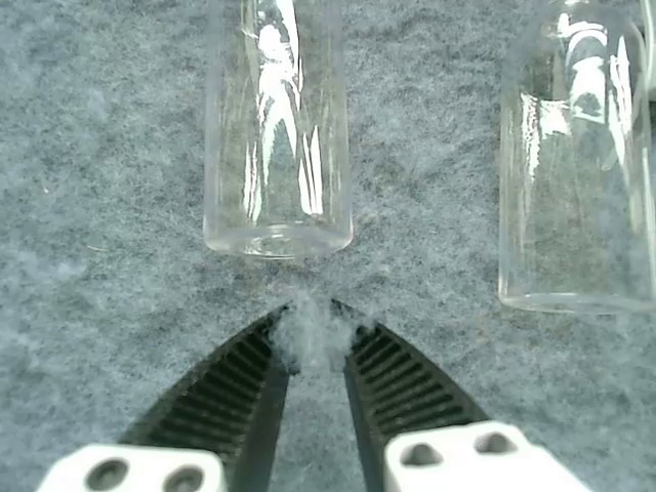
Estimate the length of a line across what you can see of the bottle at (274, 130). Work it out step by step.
Physical size ≈ 4.8 cm
Edges: (205, 130), (346, 130)
Size in the image = 346 - 205 = 141 px
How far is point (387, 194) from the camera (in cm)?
15.8
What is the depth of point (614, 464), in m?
0.145
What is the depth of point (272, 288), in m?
0.148
